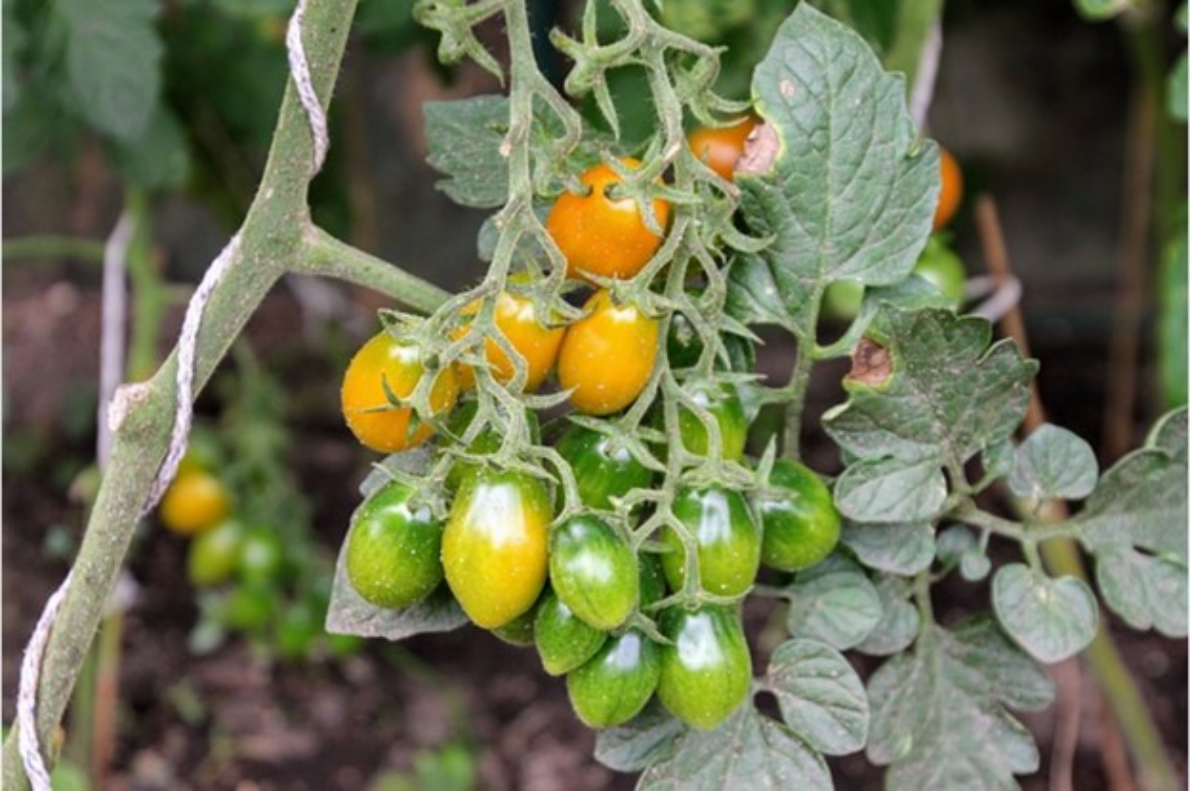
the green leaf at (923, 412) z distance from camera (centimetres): 58.8
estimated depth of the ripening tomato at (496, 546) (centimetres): 52.0
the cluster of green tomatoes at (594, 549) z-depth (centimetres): 51.9
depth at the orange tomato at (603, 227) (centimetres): 54.1
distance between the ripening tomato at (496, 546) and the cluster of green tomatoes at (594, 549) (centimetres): 2.3
